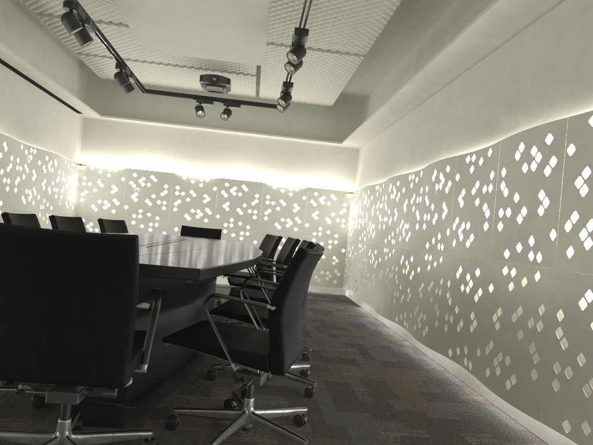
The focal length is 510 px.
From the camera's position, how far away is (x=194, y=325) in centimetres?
208

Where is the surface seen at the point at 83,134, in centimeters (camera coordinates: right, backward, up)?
(-282, -678, 117)

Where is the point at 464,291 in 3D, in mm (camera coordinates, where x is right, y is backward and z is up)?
(994, -3035, -406)

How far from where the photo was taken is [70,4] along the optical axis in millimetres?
3105

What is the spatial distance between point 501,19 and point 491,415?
203cm

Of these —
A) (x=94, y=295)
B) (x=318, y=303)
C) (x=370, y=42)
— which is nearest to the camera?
(x=94, y=295)

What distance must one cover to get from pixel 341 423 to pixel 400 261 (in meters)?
2.31

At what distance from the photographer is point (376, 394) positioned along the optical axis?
2687 mm

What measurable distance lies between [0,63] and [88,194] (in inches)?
93.2

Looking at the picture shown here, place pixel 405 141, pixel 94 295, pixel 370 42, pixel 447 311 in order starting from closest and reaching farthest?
pixel 94 295 → pixel 447 311 → pixel 370 42 → pixel 405 141

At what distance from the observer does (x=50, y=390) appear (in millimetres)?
1572

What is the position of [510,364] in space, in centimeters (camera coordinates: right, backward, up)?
(102, -244, -67)

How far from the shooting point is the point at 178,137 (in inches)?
271

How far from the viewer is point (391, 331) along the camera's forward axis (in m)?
4.59

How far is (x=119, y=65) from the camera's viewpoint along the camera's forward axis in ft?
14.1

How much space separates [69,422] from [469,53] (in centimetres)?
293

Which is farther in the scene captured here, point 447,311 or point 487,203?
point 447,311

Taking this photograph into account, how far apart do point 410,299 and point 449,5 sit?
2.31 metres

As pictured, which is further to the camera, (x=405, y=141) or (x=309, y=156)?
(x=309, y=156)

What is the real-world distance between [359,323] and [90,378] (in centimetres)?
362

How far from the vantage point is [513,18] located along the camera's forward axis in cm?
267

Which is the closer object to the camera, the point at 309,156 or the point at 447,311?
the point at 447,311

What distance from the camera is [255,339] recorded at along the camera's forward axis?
197 cm
